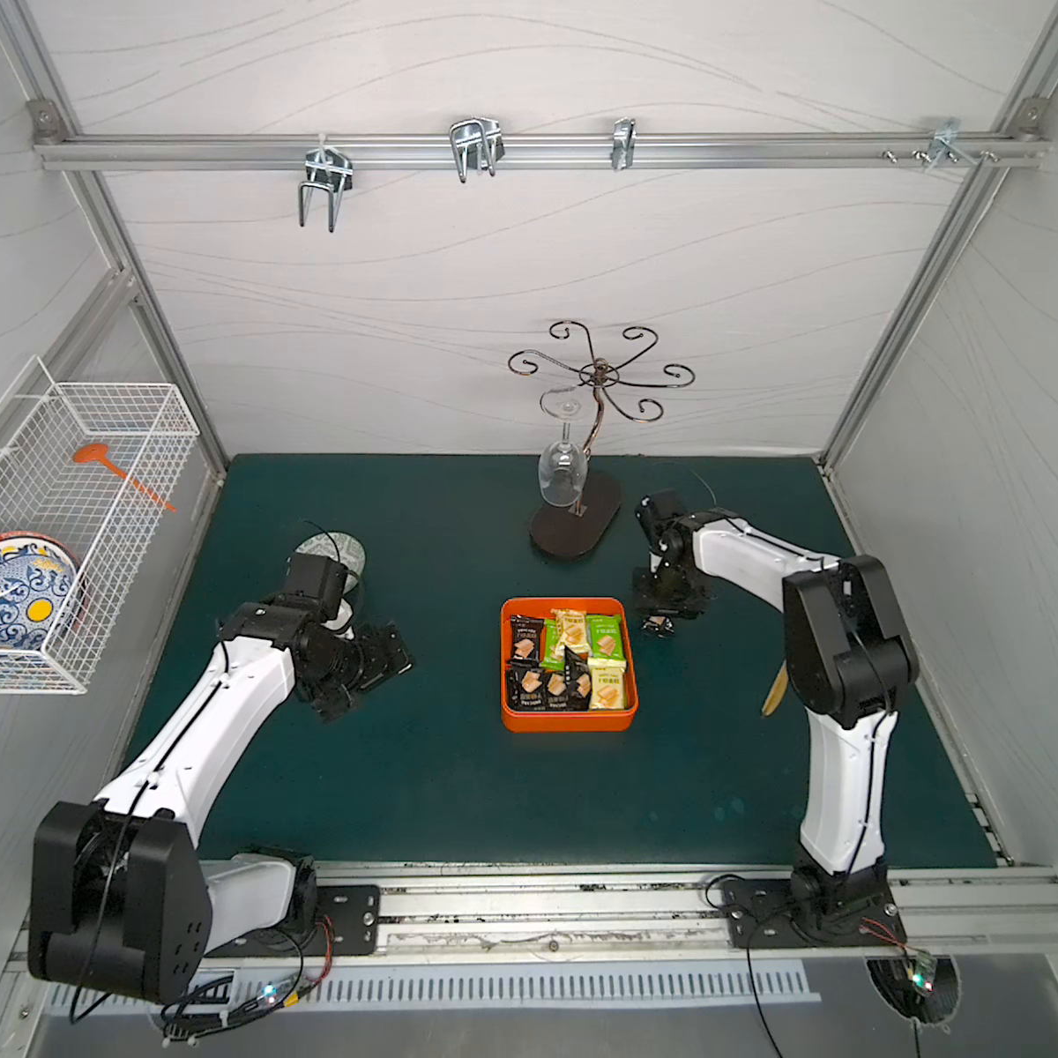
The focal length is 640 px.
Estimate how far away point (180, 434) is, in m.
0.784
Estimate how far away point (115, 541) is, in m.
0.647
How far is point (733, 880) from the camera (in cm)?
75.1
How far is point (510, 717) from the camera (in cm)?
86.5
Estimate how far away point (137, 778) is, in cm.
44.2
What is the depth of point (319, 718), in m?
0.770
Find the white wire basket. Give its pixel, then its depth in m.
(49, 523), 0.734 m
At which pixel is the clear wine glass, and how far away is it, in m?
(560, 473), 0.947 m
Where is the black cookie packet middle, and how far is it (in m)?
(577, 665), 0.921 m
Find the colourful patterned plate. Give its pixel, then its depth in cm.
(40, 602), 63.5 cm
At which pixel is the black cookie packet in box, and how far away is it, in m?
(526, 684), 0.907 m
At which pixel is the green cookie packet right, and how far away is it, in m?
(604, 632), 0.967 m
